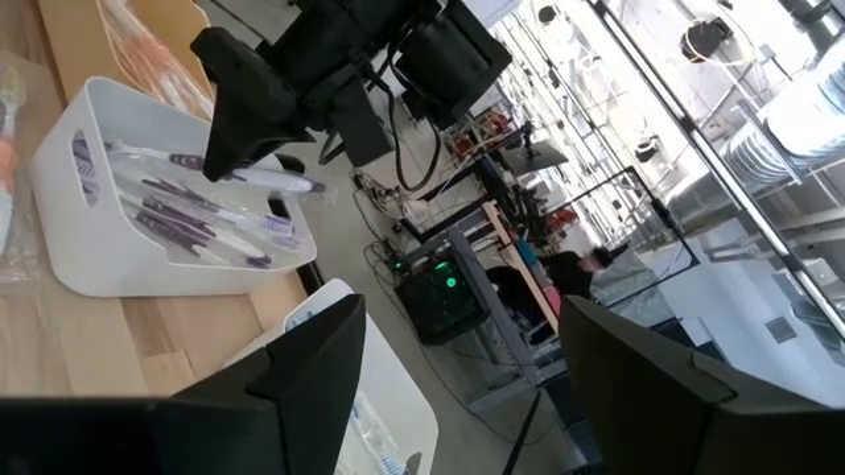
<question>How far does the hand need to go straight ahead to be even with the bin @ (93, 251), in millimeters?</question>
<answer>150 mm</answer>
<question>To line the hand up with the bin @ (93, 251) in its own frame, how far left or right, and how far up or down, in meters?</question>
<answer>0.216 m to the left / 0.045 m down</answer>
